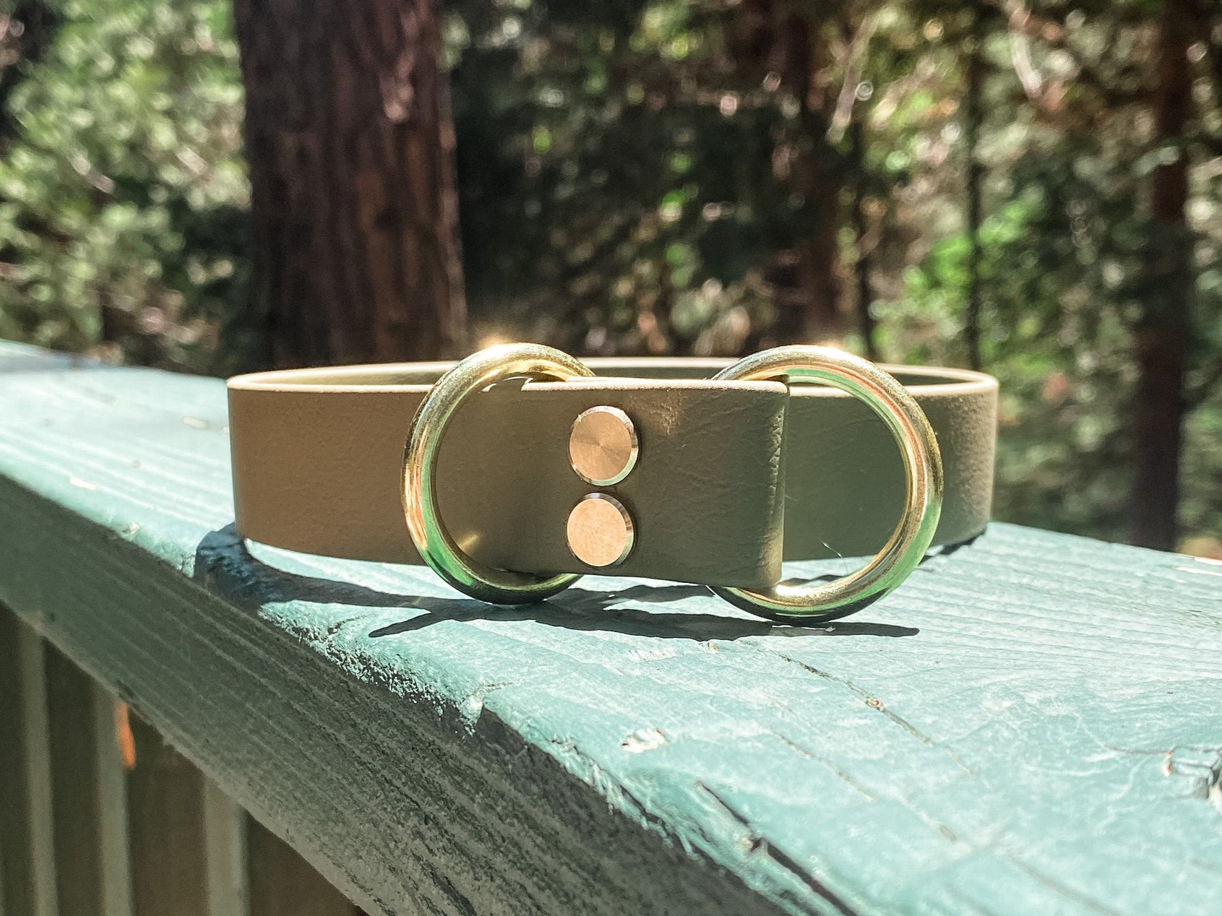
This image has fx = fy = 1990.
Okay, and how long is the leather strap?
a: 22.8 cm b: 46.7 cm c: 11.2 cm
Answer:
c
I'm about to grab the brass ring @ (915,483). How wide is it?
a: 0.7 cm b: 3.5 cm c: 1.6 cm
Answer:
b
The brass ring @ (915,483) from the leather strap @ (530,485), distance?
a: 40.5 cm b: 10.3 cm c: 5.2 cm d: 20.5 cm
Answer:
c
How far off is the brass ring @ (915,483) from whoever took this picture?
a: 8.1 cm b: 14.6 cm c: 26.5 cm
Answer:
c
